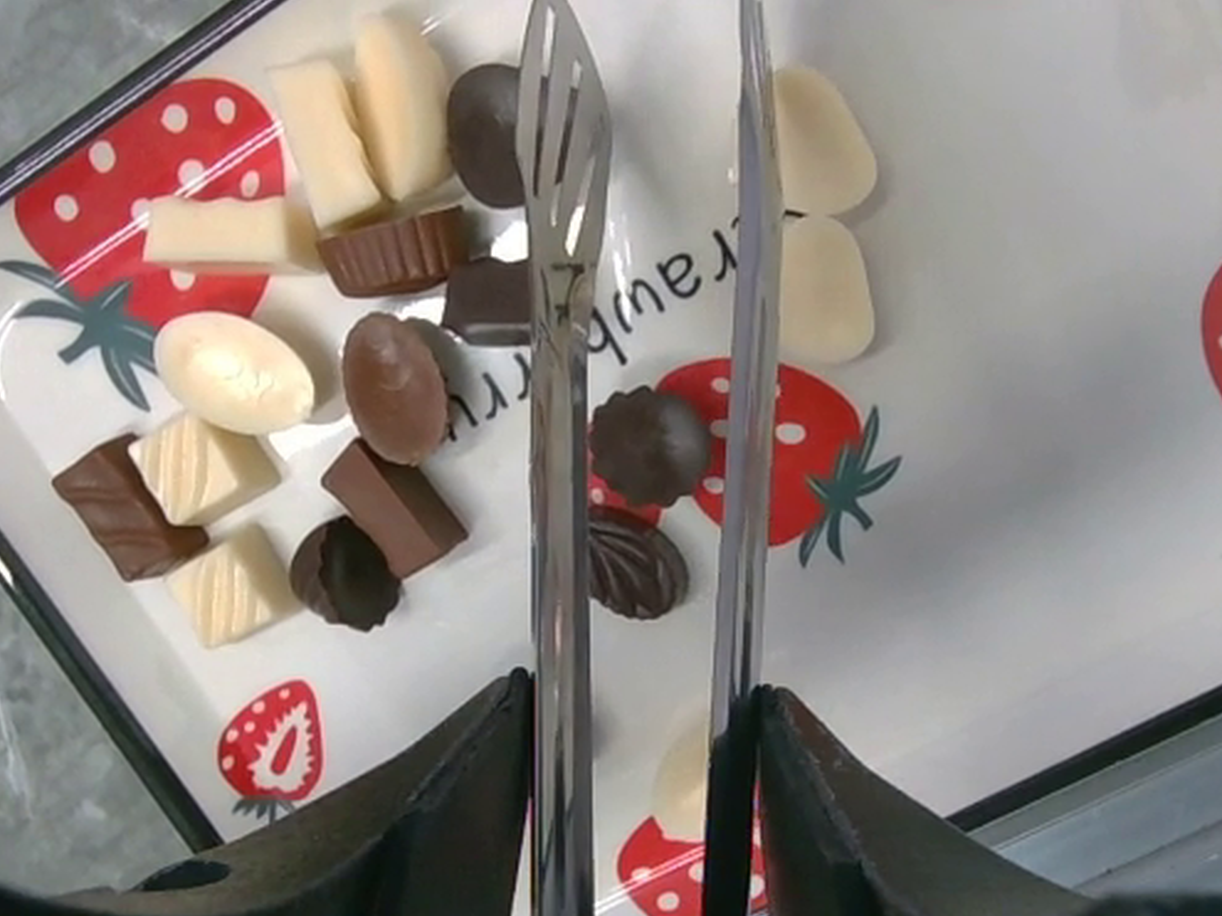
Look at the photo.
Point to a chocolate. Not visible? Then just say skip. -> (401, 388)
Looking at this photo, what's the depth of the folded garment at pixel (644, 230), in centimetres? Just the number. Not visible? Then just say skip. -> skip
